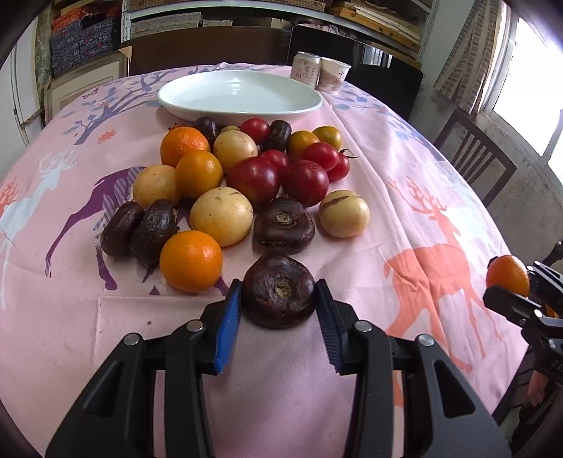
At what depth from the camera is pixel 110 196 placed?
0.156 m

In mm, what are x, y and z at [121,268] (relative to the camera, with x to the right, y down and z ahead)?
(-111, 26, 123)

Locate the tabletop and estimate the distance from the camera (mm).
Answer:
(404, 158), 280 mm

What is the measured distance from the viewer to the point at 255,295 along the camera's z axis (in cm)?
10.8

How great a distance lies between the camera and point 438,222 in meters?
0.207

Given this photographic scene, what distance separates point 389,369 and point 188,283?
0.104 meters

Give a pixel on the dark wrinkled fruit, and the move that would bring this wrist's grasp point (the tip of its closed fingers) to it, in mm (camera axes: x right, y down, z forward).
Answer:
(280, 291), offset (1, -4, -20)

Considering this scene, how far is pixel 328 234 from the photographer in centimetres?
16.9

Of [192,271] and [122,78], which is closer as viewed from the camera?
[192,271]

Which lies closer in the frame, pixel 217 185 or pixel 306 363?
pixel 306 363

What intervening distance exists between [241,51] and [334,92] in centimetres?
82.9

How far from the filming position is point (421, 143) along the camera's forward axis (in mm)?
336

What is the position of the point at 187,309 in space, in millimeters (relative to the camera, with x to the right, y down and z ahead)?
(-55, 47, 117)

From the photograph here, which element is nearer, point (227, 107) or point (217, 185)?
point (217, 185)

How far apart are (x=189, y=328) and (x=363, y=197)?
0.191 meters

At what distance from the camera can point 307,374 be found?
102 mm

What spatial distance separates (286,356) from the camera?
108 millimetres

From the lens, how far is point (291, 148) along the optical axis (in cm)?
20.5

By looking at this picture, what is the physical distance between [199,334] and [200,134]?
0.524 feet
